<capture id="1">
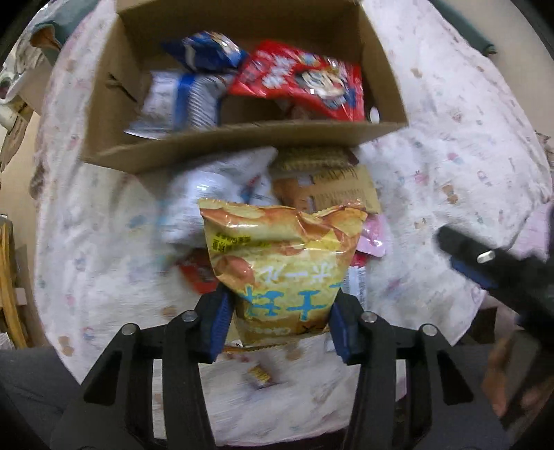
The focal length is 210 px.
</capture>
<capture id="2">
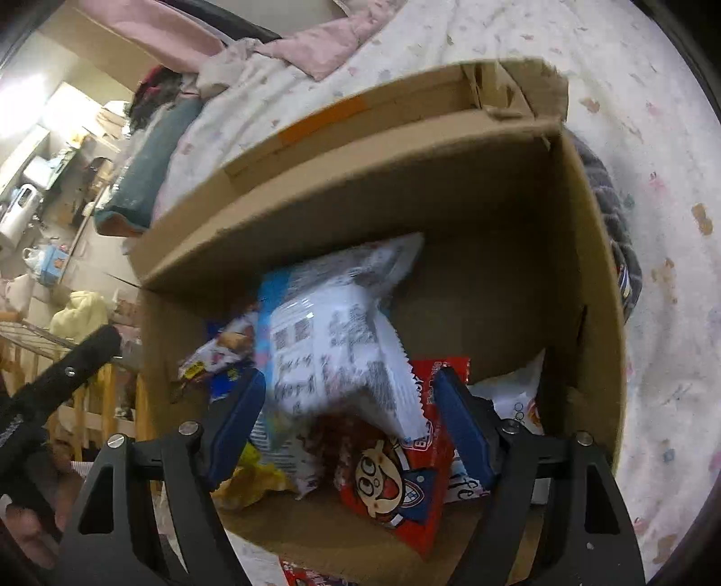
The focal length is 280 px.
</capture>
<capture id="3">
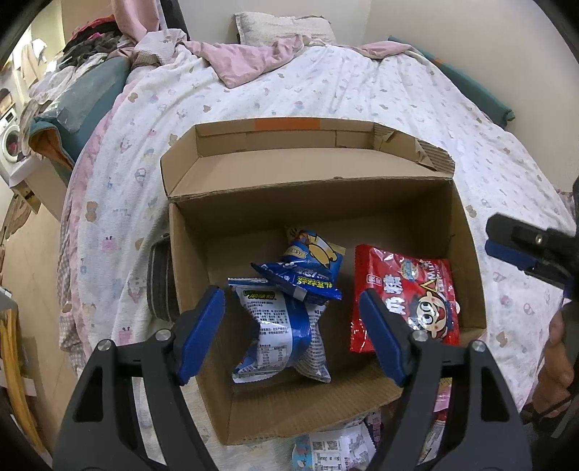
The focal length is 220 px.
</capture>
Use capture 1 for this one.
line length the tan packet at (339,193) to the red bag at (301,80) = 11.4cm
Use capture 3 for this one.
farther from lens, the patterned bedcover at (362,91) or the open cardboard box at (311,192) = the patterned bedcover
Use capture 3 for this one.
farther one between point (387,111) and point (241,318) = point (387,111)
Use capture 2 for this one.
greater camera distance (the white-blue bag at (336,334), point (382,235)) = point (382,235)
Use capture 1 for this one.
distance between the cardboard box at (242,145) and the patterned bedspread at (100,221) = 18.2cm
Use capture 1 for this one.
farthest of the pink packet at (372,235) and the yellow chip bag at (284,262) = the pink packet
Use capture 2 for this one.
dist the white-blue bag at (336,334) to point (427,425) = 5.8cm
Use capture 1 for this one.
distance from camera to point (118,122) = 15.4cm
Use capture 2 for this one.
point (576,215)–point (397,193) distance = 7.2cm
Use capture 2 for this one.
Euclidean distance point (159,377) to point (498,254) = 26.7cm
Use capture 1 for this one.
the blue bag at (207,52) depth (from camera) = 15.0cm
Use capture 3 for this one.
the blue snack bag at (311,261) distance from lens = 18.8cm
